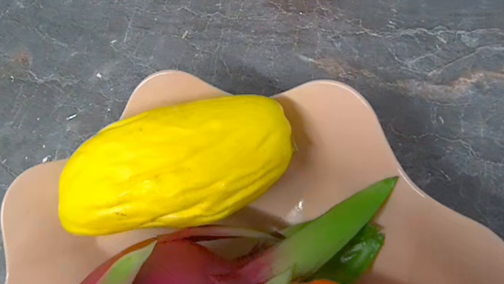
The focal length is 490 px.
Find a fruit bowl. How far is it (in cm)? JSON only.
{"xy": [447, 272], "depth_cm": 21.3}
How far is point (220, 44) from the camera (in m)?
0.350
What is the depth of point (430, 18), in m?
0.316
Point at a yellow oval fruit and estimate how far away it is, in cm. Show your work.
Pixel: (176, 166)
Endpoints: (60, 183), (292, 149)
Size in pixels = sqrt((292 - 60)^2 + (183 - 149)^2) = 234 px
Physical size: about 11.6 cm
Depth = focal length * physical size / size in pixels = 490 * 11.6 / 234 = 24.3 cm
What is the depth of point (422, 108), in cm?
29.4
